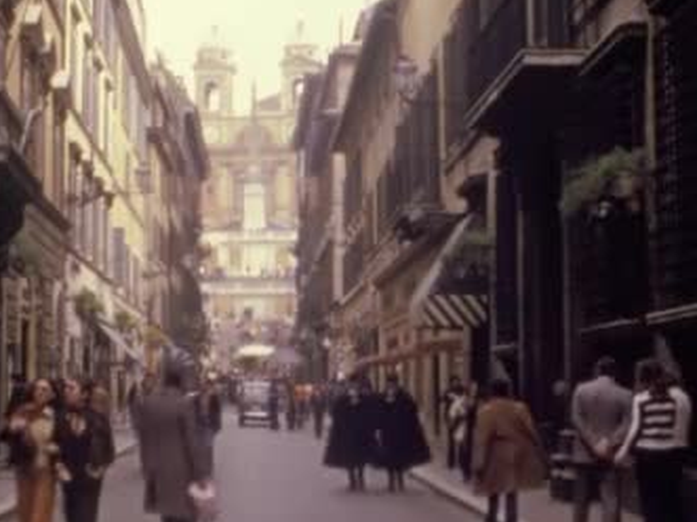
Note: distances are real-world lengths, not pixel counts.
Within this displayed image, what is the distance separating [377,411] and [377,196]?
25.5 m

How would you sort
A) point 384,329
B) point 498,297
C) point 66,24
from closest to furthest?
point 498,297 → point 66,24 → point 384,329

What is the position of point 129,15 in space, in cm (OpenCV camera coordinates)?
(-709, -794, 6140)

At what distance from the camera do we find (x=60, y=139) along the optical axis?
40373 mm

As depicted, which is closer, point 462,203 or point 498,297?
point 498,297

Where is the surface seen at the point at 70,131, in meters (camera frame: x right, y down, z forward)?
(-6.28, -2.93, 42.90)

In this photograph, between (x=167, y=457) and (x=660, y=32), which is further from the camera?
(x=660, y=32)

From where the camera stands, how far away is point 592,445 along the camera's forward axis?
54.8 ft

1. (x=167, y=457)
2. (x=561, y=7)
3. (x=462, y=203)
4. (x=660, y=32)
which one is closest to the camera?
(x=167, y=457)

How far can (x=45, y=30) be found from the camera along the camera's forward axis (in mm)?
37130

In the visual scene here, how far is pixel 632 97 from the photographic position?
2007 centimetres

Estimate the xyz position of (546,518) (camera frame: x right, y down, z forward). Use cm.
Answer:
(212, 277, 2056)

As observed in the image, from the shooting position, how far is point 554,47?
2326 centimetres

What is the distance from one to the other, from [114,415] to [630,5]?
42.9m

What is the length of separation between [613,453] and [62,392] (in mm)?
4763

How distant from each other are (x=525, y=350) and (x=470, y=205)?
674cm

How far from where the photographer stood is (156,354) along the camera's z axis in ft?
244

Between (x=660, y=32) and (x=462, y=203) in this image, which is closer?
(x=660, y=32)

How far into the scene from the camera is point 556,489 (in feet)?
75.8

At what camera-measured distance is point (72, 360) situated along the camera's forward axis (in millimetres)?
45621

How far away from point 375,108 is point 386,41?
422 centimetres

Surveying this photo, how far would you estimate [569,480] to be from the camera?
22.8 metres

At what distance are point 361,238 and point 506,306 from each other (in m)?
33.3
